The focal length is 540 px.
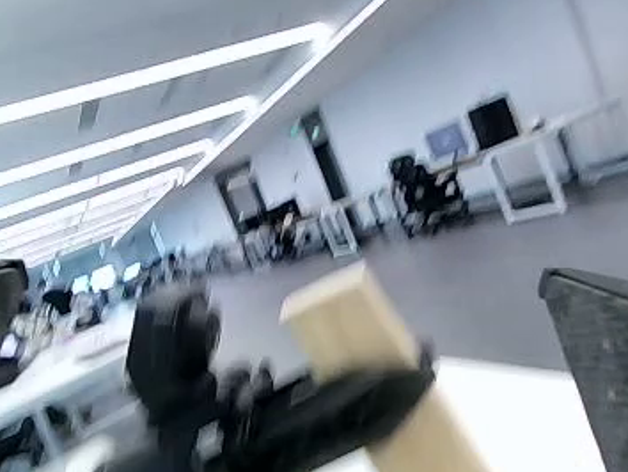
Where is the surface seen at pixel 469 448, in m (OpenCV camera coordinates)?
(0.068, 0.093, 0.239)

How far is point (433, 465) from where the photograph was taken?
9.25 inches

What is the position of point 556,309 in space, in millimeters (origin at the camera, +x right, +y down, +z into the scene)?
(43, 13, 98)

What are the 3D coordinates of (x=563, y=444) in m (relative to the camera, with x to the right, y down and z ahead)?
(0.221, 0.185, 0.487)

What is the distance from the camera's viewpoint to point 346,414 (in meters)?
0.220

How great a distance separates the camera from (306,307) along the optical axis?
0.236m

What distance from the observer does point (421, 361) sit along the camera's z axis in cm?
23.6

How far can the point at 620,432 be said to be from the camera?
0.082 meters

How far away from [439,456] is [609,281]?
17.3cm

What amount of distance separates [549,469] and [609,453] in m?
0.438

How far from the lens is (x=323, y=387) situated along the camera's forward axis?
23.1 centimetres

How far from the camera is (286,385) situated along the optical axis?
24.3 centimetres

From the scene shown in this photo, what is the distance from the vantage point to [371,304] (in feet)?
0.758

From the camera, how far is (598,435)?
88 millimetres
